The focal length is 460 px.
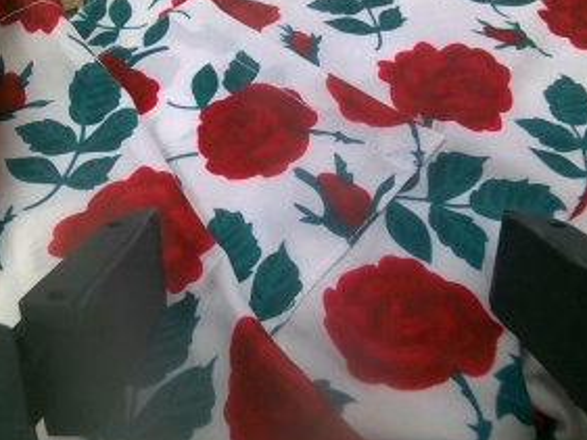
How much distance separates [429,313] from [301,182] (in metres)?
0.04

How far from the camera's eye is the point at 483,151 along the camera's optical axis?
4.67 inches

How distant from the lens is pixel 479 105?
0.415 ft

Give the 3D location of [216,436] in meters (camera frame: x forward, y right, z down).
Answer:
(0.081, -0.014, 0.039)

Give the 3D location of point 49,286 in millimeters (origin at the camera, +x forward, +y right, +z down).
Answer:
(62, -34, 9)

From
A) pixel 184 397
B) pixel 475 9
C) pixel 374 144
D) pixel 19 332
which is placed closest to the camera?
pixel 19 332

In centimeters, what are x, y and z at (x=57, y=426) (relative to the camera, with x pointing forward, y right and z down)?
(6.2, -3.2, 2.8)

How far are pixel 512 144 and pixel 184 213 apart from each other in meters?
0.09

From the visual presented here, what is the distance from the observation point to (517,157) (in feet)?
0.39

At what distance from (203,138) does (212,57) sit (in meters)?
0.03

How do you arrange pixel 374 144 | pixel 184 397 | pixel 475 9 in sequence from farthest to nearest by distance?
pixel 475 9, pixel 374 144, pixel 184 397

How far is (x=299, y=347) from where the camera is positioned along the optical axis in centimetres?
9.5

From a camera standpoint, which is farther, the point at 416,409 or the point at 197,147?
the point at 197,147

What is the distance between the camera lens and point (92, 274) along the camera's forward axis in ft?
0.21

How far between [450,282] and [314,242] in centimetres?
3.1

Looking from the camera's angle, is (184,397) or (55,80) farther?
(55,80)

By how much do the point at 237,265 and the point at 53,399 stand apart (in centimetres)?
4.9

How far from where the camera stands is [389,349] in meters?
0.09

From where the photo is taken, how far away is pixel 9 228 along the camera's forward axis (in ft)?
0.35

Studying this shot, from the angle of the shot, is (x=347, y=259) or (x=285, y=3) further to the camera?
(x=285, y=3)

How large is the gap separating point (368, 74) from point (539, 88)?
49 millimetres

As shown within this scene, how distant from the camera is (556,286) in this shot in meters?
0.07

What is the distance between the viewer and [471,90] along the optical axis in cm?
12.9
